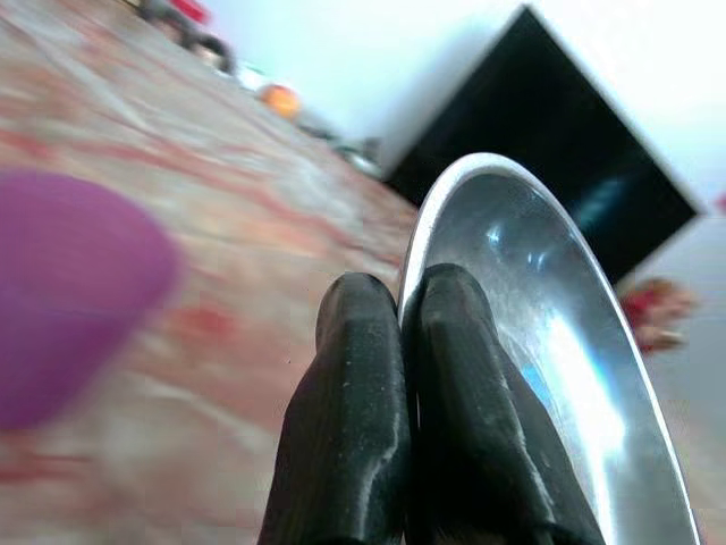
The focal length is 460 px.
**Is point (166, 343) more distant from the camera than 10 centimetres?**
Yes.

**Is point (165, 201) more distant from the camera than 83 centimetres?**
No.

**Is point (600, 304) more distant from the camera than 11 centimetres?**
Yes.

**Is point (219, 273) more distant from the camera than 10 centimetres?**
Yes.

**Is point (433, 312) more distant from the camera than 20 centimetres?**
No.

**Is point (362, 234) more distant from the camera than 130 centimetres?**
No.

